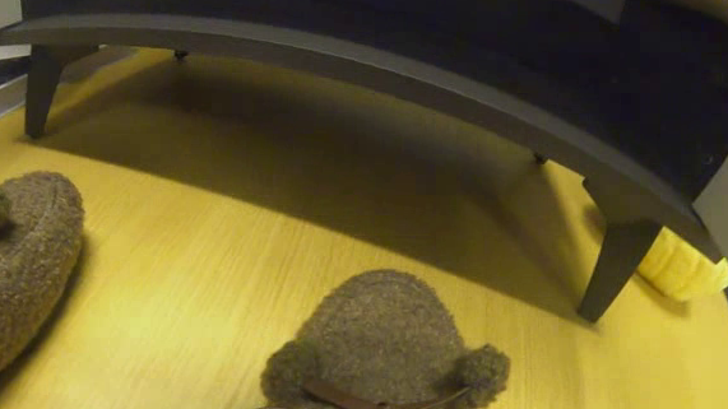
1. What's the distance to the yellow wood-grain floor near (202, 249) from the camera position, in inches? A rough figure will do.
Roughly 8 in
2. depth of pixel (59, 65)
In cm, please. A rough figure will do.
Roughly 23 cm
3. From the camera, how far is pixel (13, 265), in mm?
Roughly 106 mm
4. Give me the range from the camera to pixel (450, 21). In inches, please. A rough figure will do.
Roughly 15 in
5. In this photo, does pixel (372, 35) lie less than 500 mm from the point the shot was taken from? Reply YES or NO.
YES
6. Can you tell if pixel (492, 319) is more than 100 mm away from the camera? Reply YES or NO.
YES
